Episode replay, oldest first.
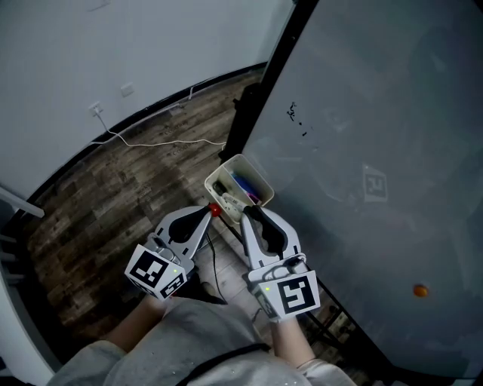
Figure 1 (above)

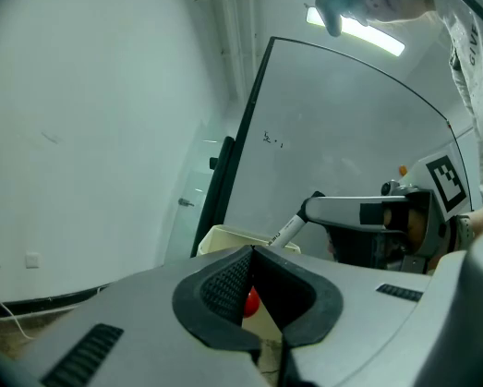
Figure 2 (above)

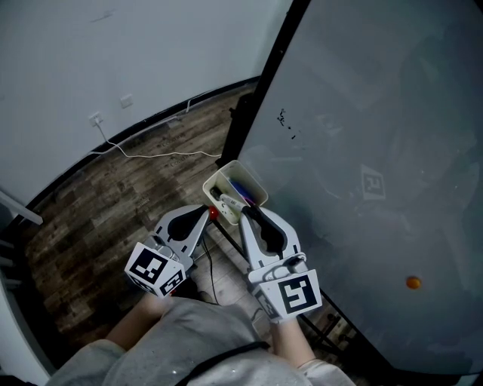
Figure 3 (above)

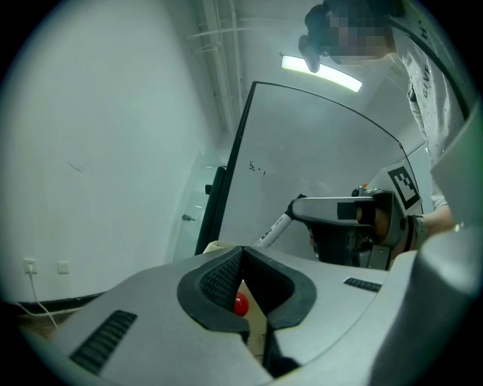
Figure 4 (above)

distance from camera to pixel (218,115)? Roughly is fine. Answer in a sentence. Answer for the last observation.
It's about 255 cm away.
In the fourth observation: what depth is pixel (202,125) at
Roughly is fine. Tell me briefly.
About 199 cm.
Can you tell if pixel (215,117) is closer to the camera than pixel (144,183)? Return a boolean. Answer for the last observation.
False
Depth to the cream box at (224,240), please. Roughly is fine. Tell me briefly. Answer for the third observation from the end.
About 19 cm from the camera.
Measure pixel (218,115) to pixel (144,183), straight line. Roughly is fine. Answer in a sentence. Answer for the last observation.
My estimate is 243 cm.
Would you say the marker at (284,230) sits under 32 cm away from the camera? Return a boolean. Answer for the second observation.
True
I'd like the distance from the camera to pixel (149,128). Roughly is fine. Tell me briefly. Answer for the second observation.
118 cm from the camera.
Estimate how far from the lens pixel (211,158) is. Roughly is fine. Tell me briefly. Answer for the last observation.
259 cm or so.
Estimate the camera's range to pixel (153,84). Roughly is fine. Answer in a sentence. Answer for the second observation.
The camera is 100 cm from pixel (153,84).
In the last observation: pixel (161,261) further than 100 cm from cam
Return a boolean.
True
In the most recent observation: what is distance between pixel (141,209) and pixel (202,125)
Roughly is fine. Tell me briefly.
Close to 181 cm.
